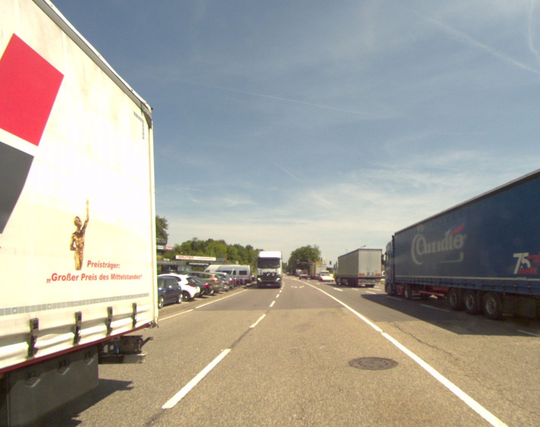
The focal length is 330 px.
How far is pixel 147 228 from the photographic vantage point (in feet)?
15.9

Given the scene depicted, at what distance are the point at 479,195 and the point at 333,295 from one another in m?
12.6

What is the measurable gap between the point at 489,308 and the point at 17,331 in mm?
11234

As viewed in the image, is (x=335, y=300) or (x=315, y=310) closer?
(x=315, y=310)

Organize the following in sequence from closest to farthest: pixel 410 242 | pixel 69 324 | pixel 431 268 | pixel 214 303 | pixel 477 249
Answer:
pixel 69 324
pixel 477 249
pixel 431 268
pixel 410 242
pixel 214 303

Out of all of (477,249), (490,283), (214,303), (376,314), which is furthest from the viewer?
(214,303)

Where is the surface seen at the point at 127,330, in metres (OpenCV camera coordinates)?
(-1.72, 1.42, 4.05)

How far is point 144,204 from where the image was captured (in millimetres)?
4770

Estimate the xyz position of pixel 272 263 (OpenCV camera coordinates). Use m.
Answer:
(0.36, 5.51, 36.11)

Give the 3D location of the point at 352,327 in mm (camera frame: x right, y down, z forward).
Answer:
(2387, 3260, 9020)

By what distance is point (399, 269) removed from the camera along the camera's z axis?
18.8 m

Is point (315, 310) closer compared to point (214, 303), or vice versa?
point (315, 310)

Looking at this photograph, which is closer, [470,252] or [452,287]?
[470,252]

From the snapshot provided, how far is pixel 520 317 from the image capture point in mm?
8096

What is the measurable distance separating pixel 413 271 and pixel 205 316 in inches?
419

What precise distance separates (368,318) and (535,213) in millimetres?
5533

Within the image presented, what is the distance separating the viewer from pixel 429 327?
27.2 feet

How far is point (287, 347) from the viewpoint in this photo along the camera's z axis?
7219mm

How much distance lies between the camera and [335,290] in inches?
1002

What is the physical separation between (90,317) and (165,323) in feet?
29.5

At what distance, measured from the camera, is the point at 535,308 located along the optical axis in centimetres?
738

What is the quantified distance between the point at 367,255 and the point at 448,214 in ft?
69.1

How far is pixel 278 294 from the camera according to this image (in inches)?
986
